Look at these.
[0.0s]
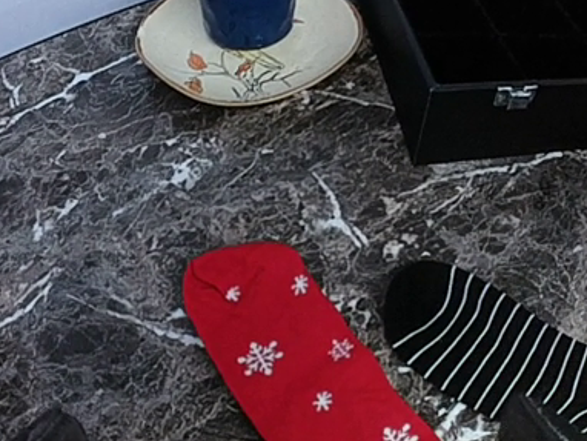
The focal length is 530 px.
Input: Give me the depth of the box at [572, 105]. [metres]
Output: 0.346 metres
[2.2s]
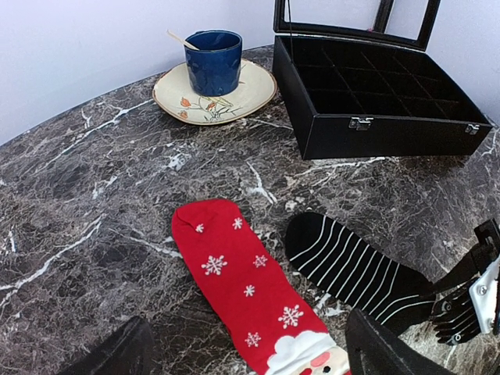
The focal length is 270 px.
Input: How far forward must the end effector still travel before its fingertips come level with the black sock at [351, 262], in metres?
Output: 0.150 metres
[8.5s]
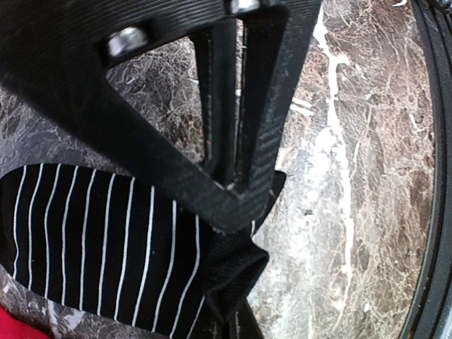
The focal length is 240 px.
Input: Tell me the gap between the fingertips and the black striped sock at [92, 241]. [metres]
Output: 0.071 metres
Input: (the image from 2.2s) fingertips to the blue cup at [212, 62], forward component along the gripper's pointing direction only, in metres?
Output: 0.340 metres
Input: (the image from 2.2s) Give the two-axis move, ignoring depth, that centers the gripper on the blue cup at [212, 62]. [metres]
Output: 0.047 metres to the left, then 0.105 metres up
